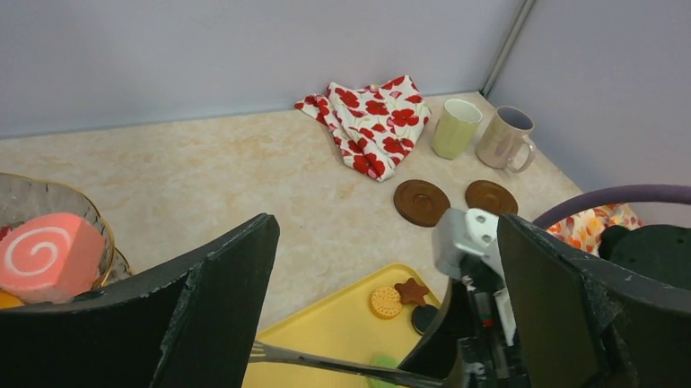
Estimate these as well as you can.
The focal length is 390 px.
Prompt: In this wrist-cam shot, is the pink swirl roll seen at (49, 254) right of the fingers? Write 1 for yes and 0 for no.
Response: 0

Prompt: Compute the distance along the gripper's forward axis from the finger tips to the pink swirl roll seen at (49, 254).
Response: 1.5 inches.

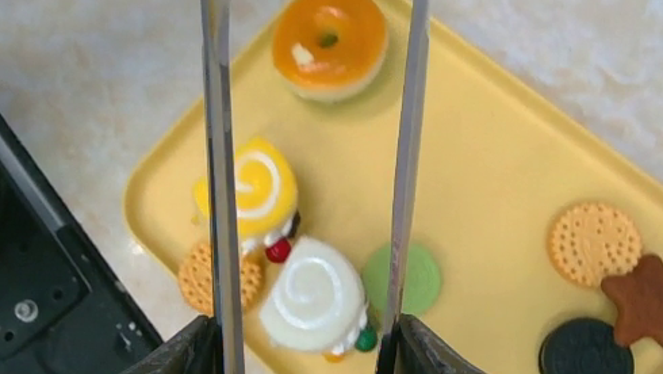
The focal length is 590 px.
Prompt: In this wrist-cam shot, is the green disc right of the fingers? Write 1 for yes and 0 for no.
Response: 1

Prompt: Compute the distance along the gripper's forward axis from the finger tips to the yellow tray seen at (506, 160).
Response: 7.0 inches.

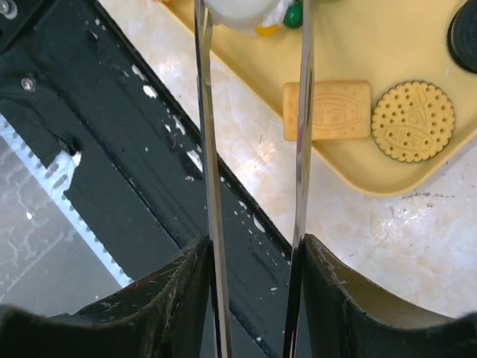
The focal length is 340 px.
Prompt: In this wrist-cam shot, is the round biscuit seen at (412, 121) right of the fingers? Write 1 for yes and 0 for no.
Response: 1

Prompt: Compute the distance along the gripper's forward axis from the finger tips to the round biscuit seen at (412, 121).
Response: 3.5 inches.

